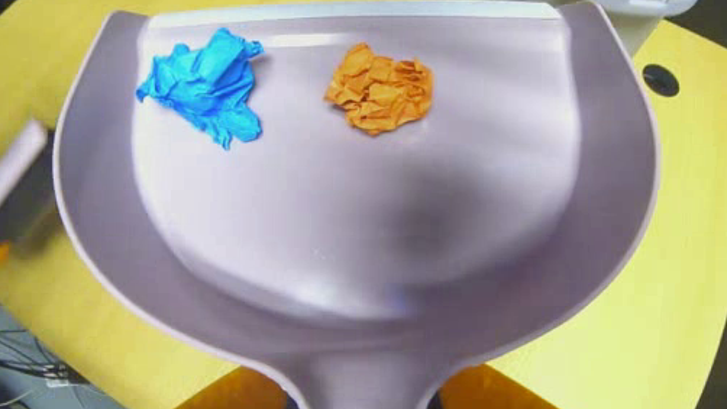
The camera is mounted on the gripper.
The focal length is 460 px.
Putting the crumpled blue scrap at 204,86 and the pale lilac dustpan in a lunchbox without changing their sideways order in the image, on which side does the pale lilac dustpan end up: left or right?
right
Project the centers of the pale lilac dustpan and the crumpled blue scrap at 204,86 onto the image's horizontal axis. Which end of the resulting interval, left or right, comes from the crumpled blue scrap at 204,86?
left
